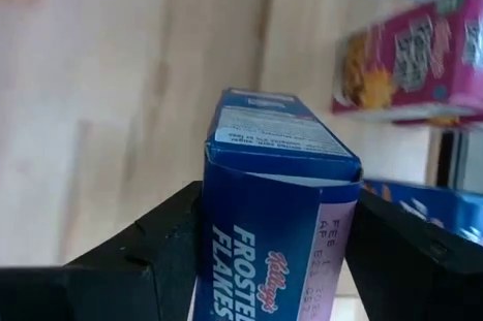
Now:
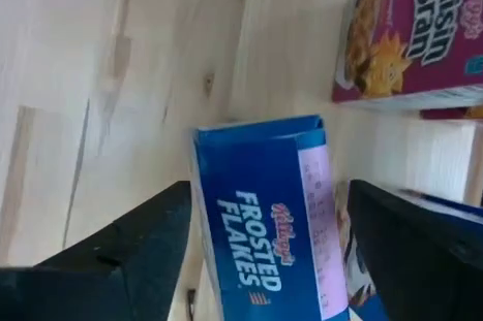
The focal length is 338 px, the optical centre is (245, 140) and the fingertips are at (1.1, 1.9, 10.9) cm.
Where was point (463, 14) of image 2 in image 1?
[431, 60]
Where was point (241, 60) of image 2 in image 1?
[265, 83]
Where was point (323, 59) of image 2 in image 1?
[323, 81]
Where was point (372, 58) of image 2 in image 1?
[366, 83]
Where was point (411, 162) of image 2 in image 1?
[386, 157]
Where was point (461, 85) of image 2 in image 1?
[431, 104]
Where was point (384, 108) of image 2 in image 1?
[369, 118]
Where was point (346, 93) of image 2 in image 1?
[344, 107]
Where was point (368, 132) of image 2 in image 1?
[357, 135]
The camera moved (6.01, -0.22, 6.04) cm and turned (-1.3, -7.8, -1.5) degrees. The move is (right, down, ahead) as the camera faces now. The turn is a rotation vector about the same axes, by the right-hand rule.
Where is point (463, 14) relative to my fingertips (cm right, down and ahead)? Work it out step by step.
In image 1: (431, 60)
Lens distortion: small
Corrected for the turn = (431, 60) rotated by (1.3, 7.8, 1.5) degrees = (500, 50)
Shift in x = 500 - 463 = 37 px
Pixels from centre = 500 - 245 = 255 px
Depth = (focal length * move right - pixels from centre * move ahead) / shift = (338 * 6.01 - 255 * 6.04) / 37 = (2031.38 - 1540.2) / 37 = 491.18 / 37 = 13.3 cm
Right of the camera: about 8.8 cm
Down from the camera: about -5.0 cm
Offset = (right, down, depth) - fingertips = (8.8, -5.0, 13.3) - (1.1, 1.9, 10.9) = (7.7, -6.9, 2.4) cm
Would the fingertips close on that exact spot? no
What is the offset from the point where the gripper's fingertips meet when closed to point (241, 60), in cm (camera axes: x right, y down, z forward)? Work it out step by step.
In image 1: (265, 83)
Lens distortion: small
Corrected for the turn = (265, 83) rotated by (1.3, 7.8, 1.5) degrees = (314, 75)
Shift in x = 314 - 241 = 73 px
Pixels from centre = 314 - 245 = 69 px
Depth = (focal length * move right - pixels from centre * move ahead) / shift = (338 * 6.01 - 69 * 6.04) / 73 = (2031.38 - 416.76) / 73 = 1614.62 / 73 = 22.1 cm
Right of the camera = (x - centre x) * depth / focal length = (241 - 245) * 22.1 / 338 = -0.3 cm
Down from the camera = (y - centre y) * depth / focal length = (60 - 140) * 22.1 / 338 = -5.2 cm
Offset = (right, down, depth) - fingertips = (-0.3, -5.2, 22.1) - (1.1, 1.9, 10.9) = (-1.4, -7.1, 11.2) cm
Would the fingertips close on that exact spot? no
